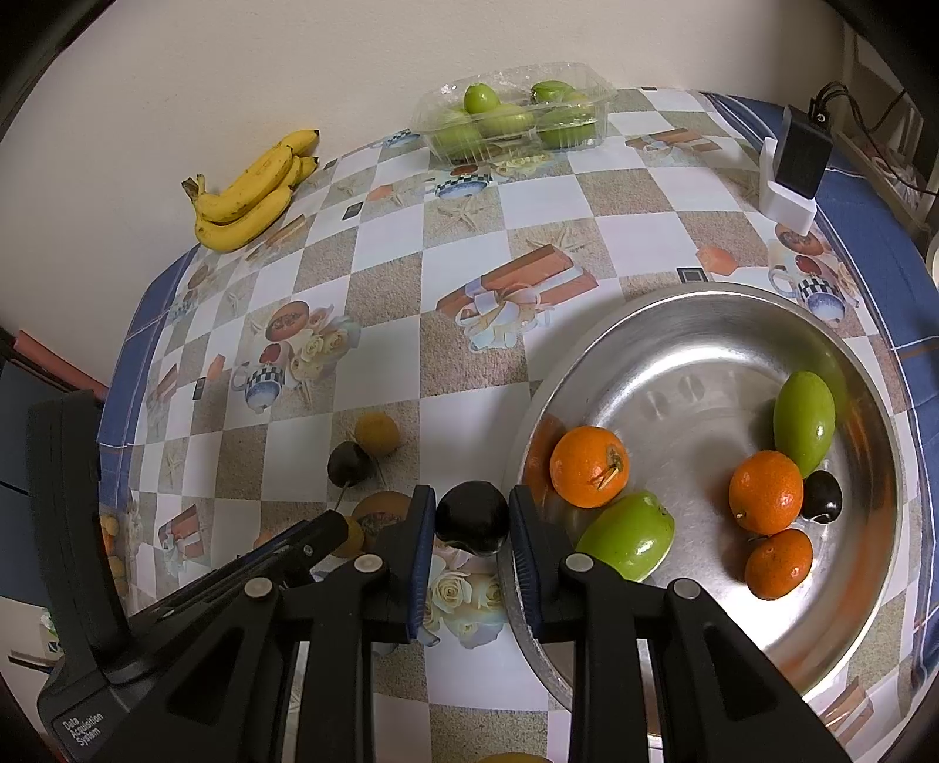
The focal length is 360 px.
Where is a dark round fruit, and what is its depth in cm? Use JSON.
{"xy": [470, 520], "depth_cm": 11.7}
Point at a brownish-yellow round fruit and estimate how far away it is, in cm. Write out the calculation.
Location: (376, 430)
Opposite edges: (362, 414), (391, 451)
Apparent size = √((391 − 362)² + (451 − 414)²) = 47 px
Physical size ≈ 2.7 cm
Depth = focal length × physical size / apparent size = 360 × 2.7 / 47 = 20.7 cm
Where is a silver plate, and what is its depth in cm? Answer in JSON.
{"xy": [686, 372], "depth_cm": 16.9}
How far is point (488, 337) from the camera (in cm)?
21.4
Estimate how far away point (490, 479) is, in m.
0.19
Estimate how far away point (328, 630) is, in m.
0.06
